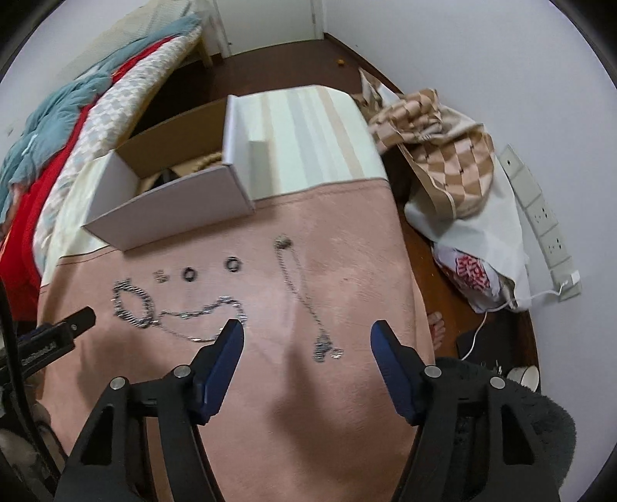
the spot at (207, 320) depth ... 7 in
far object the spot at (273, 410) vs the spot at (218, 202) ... the spot at (218, 202)
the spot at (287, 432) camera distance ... 6 in
